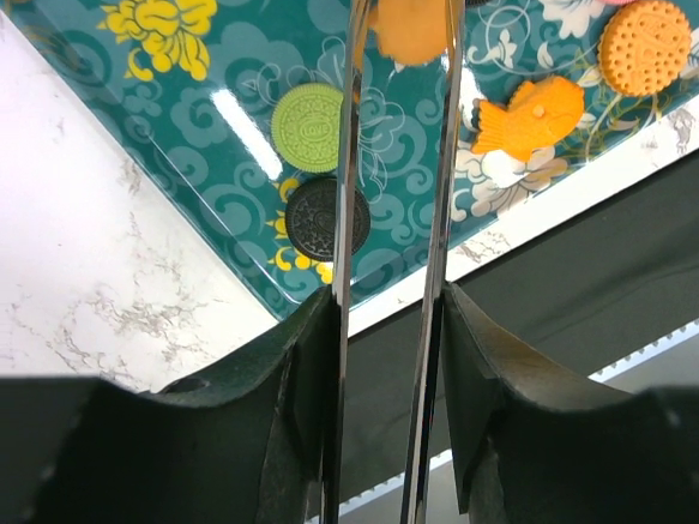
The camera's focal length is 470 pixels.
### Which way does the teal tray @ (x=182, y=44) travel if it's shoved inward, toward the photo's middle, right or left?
right

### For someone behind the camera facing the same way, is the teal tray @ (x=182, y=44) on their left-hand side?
yes

